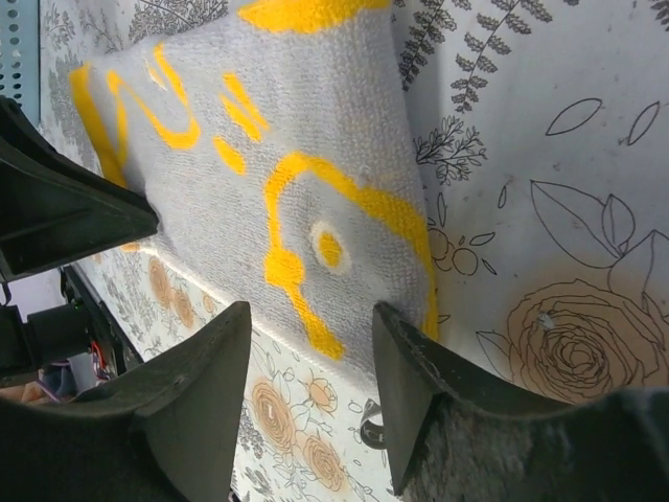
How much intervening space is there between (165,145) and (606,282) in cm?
20.7

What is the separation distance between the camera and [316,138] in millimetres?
150

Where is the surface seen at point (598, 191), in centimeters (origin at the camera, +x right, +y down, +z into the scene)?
(5.8, -1.3, 10.2)

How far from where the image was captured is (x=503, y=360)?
12.9cm

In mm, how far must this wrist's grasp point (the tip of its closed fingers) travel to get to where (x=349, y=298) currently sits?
18

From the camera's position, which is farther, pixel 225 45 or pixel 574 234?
pixel 225 45

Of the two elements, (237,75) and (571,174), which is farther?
(237,75)

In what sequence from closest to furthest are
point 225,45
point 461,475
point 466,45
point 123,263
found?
point 461,475 < point 466,45 < point 225,45 < point 123,263

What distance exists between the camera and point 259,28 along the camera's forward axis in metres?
0.152

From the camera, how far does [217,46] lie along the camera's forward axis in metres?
0.173

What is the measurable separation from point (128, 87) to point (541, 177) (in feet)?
0.734

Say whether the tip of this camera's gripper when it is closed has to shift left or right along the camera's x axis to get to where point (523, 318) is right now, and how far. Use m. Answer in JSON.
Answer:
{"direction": "right", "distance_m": 0.058}

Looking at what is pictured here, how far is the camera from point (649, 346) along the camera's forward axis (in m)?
0.102

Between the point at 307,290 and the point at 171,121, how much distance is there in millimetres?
115

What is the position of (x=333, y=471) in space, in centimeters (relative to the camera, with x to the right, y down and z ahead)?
(0.0, 10.2, 20.8)

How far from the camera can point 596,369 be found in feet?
0.364

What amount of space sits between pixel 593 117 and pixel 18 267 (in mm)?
271

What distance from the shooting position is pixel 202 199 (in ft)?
0.727

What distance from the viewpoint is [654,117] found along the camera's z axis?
0.092 meters

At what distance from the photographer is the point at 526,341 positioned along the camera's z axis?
12.3 centimetres

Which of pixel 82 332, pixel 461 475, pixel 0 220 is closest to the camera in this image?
pixel 461 475

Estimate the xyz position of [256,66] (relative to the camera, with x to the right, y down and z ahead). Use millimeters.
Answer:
(-28, -66, 161)

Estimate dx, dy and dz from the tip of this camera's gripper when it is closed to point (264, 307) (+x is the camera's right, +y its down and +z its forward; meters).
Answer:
(-0.024, 0.007, 0.057)

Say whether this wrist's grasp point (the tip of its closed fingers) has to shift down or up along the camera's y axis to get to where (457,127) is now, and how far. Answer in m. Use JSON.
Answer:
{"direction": "up", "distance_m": 0.052}

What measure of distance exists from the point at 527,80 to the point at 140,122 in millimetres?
210

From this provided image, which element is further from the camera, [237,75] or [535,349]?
[237,75]

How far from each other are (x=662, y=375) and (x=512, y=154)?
0.060 metres
